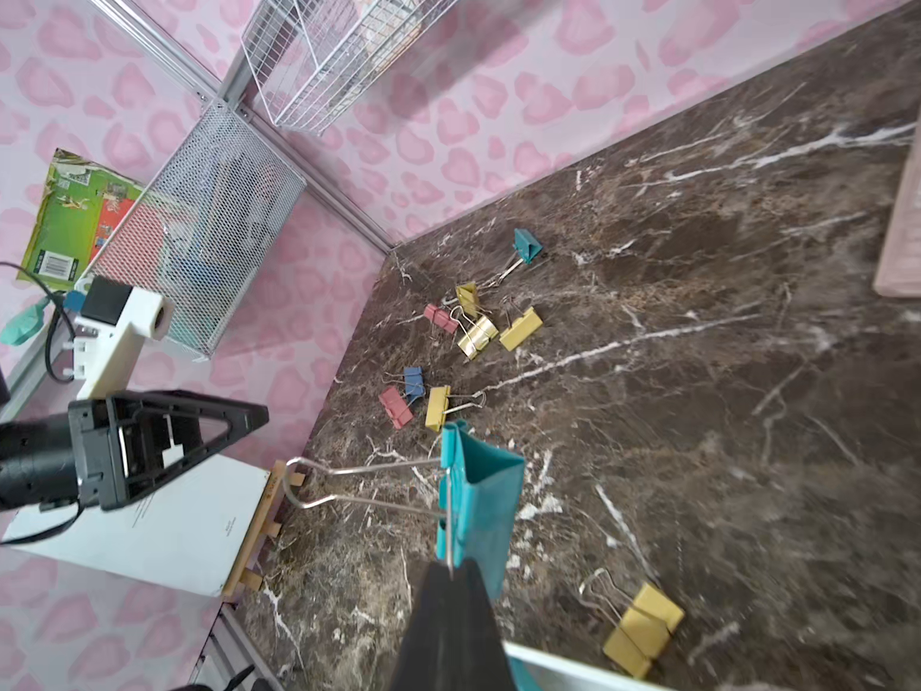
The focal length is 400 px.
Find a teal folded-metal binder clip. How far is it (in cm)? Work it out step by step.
Position in the image: (478, 494)
Endpoints: (442, 510), (515, 514)
Span in the image = √((515 - 442)² + (514 - 510)²) = 73 px
Real span ≈ 2.3 cm
Depth = focal length · real span / span in the image = 400 · 2.3 / 73 = 12.6 cm
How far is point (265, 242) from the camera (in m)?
0.669
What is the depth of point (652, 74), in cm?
47.6
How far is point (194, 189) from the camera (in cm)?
60.7
